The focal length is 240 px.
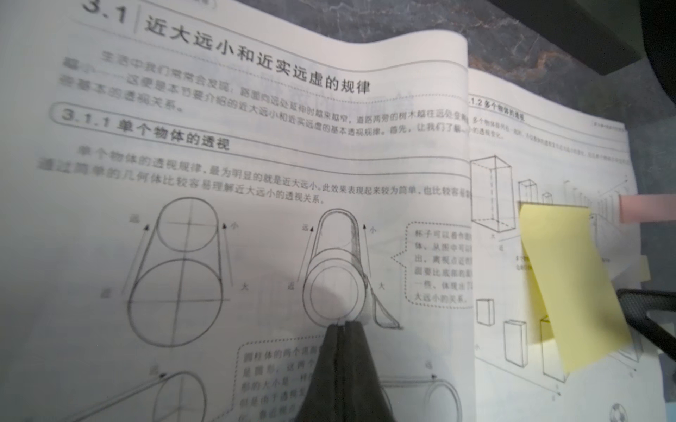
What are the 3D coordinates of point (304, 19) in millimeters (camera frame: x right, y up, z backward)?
(-17, 82, -111)

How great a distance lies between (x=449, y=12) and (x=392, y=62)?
71 millimetres

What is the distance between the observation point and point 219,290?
86 mm

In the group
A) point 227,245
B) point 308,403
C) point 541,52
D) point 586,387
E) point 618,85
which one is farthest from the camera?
point 618,85

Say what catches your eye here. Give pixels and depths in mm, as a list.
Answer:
- yellow sticky note (570, 285): 131 mm

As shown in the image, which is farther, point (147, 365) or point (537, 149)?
point (537, 149)

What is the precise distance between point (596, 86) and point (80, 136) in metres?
0.34

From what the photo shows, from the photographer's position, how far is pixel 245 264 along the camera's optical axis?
0.292ft

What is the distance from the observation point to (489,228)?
0.401ft

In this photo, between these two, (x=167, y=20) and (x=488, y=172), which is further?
(x=488, y=172)

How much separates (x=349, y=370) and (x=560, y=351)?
0.11 metres

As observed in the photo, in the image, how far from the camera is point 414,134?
107 mm

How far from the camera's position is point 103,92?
80 mm

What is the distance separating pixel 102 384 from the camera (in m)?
0.07

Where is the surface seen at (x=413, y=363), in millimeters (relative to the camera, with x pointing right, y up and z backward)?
(28, -58, -93)

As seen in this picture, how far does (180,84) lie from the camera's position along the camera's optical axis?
89mm

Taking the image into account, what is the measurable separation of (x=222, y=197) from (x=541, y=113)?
0.640 feet

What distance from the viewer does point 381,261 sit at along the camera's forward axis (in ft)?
0.33
